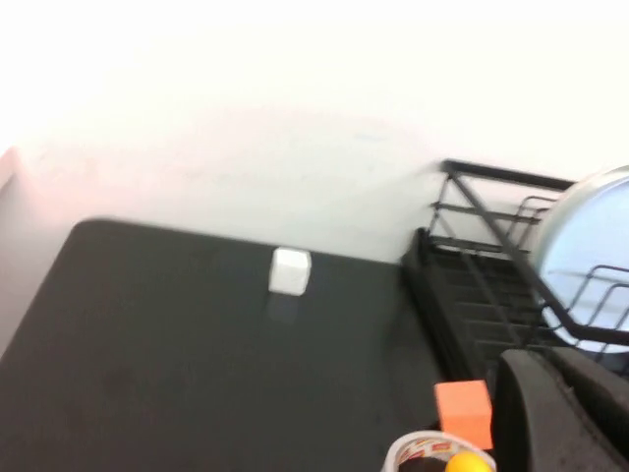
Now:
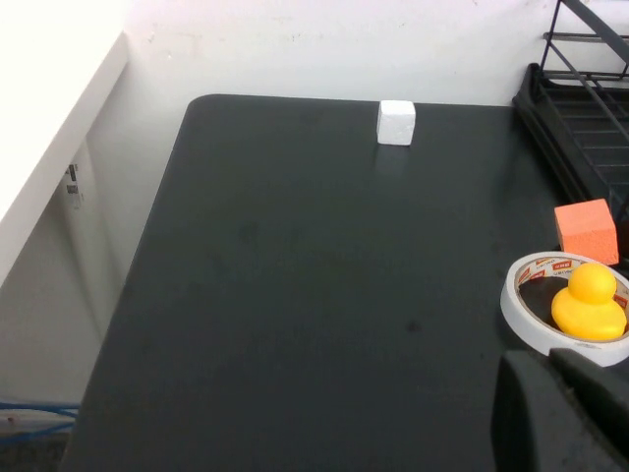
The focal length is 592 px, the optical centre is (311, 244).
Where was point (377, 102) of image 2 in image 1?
[273, 248]
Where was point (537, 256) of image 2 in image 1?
[417, 435]
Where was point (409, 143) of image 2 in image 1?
[302, 292]
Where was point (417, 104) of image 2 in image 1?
[313, 253]
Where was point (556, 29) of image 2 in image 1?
[443, 201]
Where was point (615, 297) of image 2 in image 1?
out of view
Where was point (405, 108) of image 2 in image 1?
[300, 259]
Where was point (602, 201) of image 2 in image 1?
[481, 383]
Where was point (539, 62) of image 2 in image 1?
[426, 228]
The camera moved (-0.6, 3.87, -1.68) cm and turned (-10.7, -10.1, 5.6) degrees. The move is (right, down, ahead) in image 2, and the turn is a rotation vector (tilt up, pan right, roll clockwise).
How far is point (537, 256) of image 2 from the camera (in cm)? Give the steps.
Same point in image 1: (417, 435)
Lens distortion: small
Corrected for the turn = (417, 435) rotated by (10.7, 10.1, -5.6) degrees = (536, 309)
Disparity in y = 309 - 256 = 53 px
Pixels from centre = 309 - 244 = 65 px
Depth = (focal length * move down - pixels from centre * move ahead) / disparity = (592 * 3.87 - 65 * (-1.68)) / 53 = (2291.04 - (-109.2)) / 53 = 2400.24 / 53 = 45.3 cm
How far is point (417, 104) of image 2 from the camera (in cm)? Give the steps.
Same point in image 1: (313, 253)
Lens distortion: small
Corrected for the turn = (313, 253) rotated by (10.7, 10.1, -5.6) degrees = (415, 135)
Disparity in y = 135 - 104 = 31 px
Pixels from centre = 135 - 244 = -109 px
Depth = (focal length * move down - pixels from centre * move ahead) / disparity = (592 * 3.87 - (-109) * (-1.68)) / 31 = (2291.04 - 183.12) / 31 = 2107.92 / 31 = 68.0 cm
